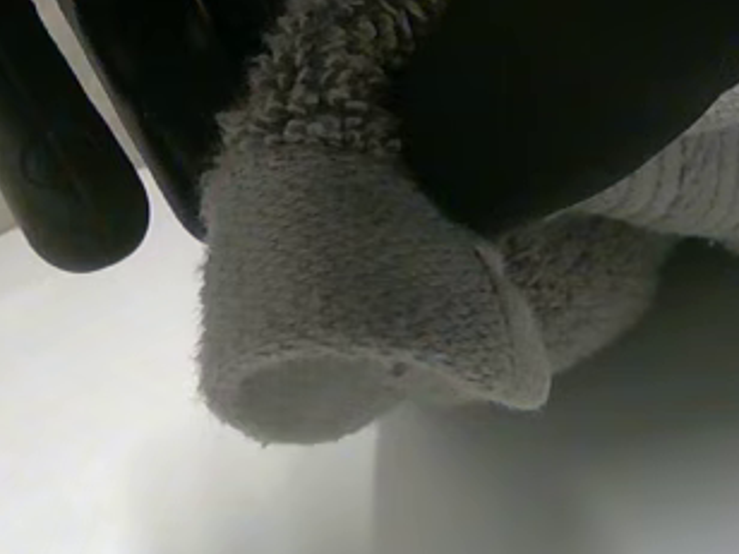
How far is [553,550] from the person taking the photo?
0.680ft

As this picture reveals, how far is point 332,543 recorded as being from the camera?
242 millimetres

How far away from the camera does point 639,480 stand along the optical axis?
0.701ft

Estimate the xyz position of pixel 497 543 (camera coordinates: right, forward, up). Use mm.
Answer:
(29, 216, -60)

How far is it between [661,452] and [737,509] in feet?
0.084

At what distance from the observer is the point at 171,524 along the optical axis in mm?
280

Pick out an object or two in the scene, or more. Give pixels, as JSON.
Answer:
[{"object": "bunched cloth", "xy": [337, 322]}]

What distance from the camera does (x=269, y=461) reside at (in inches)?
11.26

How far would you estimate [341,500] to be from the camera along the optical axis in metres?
0.255

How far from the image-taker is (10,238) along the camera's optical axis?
2.101 feet

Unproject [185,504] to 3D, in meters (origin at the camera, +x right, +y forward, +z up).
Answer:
(-0.056, 0.285, -0.069)

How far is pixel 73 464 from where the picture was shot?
0.337 m
